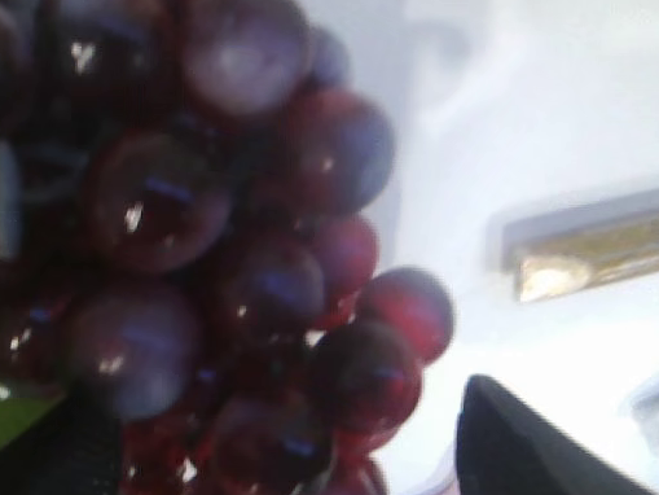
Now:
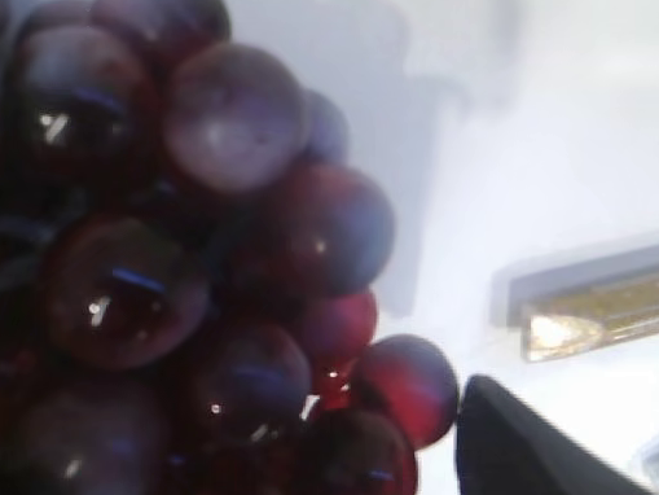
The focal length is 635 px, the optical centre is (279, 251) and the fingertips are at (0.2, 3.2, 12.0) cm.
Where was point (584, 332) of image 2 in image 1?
[574, 273]
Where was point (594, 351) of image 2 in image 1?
[585, 292]
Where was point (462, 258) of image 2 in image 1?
[458, 201]
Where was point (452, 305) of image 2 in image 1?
[448, 247]
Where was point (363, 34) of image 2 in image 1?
out of view
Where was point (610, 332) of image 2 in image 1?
[598, 273]
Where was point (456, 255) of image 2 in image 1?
[452, 198]
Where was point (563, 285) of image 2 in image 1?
[555, 229]
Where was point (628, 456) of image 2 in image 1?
[618, 403]
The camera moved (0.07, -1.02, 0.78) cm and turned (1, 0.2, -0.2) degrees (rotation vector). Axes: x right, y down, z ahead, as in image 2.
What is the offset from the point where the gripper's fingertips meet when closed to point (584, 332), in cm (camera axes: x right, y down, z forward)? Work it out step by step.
In image 1: (574, 273)
Lens distortion: small
Without the rotation = (574, 273) rotated by (-1, -0.2, 0.2) degrees = (571, 285)
Disparity in y = 285 - 332 = -47 px
Pixels from centre = 285 - 251 = 34 px
Depth = (focal length * move down - pixels from centre * move ahead) / disparity = (635 * (-1.02) - 34 * 0.78) / (-47) = (-647.7 - 26.52) / (-47) = -674.22 / (-47) = 14.3 cm
Right of the camera = (x - centre x) * depth / focal length = (584 - 279) * 14.3 / 635 = 6.9 cm
Down from the camera = (y - centre y) * depth / focal length = (332 - 251) * 14.3 / 635 = 1.8 cm
Offset = (right, down, depth) - fingertips = (6.9, 1.8, 14.3) - (0.2, 3.2, 12.0) = (6.7, -1.4, 2.3) cm
Is that point where the fingertips would close? no
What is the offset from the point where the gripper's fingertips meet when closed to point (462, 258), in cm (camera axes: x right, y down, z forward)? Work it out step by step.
In image 1: (458, 201)
Lens distortion: small
Without the rotation = (458, 201) rotated by (-1, -0.2, 0.2) degrees = (456, 213)
Disparity in y = 213 - 258 = -45 px
Pixels from centre = 213 - 251 = -38 px
Depth = (focal length * move down - pixels from centre * move ahead) / disparity = (635 * (-1.02) - (-38) * 0.78) / (-45) = (-647.7 - (-29.64)) / (-45) = -618.06 / (-45) = 13.7 cm
Right of the camera = (x - centre x) * depth / focal length = (462 - 279) * 13.7 / 635 = 3.9 cm
Down from the camera = (y - centre y) * depth / focal length = (258 - 251) * 13.7 / 635 = 0.2 cm
Offset = (right, down, depth) - fingertips = (3.9, 0.2, 13.7) - (0.2, 3.2, 12.0) = (3.7, -3.0, 1.7) cm
Is that point where the fingertips would close? no
